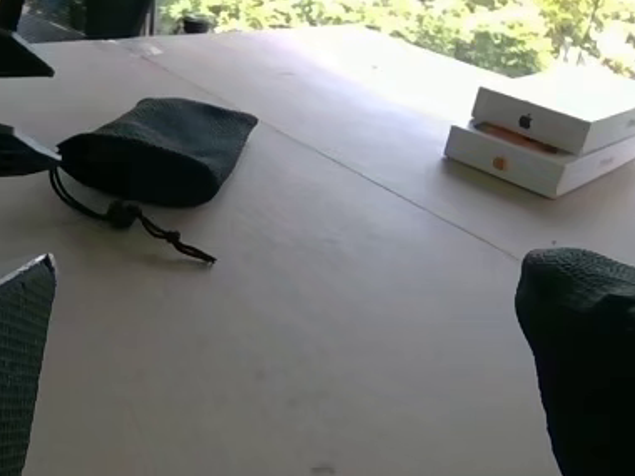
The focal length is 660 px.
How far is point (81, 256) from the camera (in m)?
0.339
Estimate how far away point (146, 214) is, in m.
0.389
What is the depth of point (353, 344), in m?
0.296
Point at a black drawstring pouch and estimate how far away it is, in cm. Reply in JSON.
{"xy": [171, 152], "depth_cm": 39.4}
